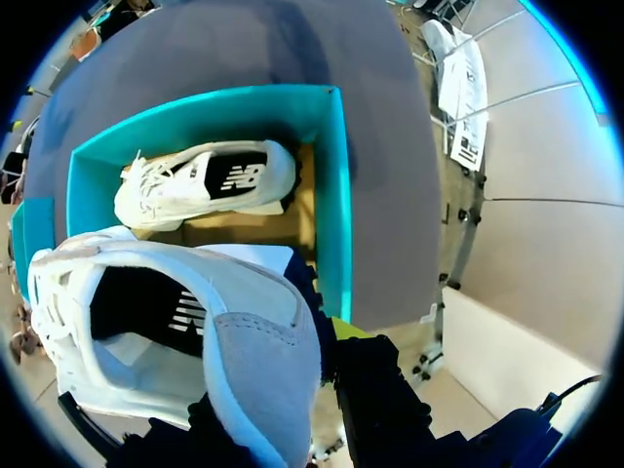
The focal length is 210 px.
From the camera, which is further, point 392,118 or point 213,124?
point 392,118

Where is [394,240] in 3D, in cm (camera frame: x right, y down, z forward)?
(14.1, 0.2, 32.6)

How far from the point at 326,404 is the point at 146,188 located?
5.853 feet

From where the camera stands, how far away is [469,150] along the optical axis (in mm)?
1038

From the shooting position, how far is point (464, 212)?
115.2cm

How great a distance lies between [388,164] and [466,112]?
139.5 cm

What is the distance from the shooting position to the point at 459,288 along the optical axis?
116.0cm

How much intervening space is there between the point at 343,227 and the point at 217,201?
0.126 meters

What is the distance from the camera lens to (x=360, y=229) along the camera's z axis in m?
0.317

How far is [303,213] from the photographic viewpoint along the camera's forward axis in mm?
299

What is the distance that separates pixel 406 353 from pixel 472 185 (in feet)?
4.507

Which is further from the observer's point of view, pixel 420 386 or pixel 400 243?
pixel 420 386

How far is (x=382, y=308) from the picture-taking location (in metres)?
0.339

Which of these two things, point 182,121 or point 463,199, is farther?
point 463,199

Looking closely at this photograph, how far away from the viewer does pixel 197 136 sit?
0.220 m

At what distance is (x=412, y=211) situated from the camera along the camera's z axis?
325 mm

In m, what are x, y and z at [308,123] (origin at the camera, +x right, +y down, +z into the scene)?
(-0.002, -0.138, 0.219)

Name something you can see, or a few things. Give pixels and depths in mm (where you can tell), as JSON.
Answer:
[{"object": "shoe", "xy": [175, 327]}, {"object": "box", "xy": [333, 195], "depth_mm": 188}]
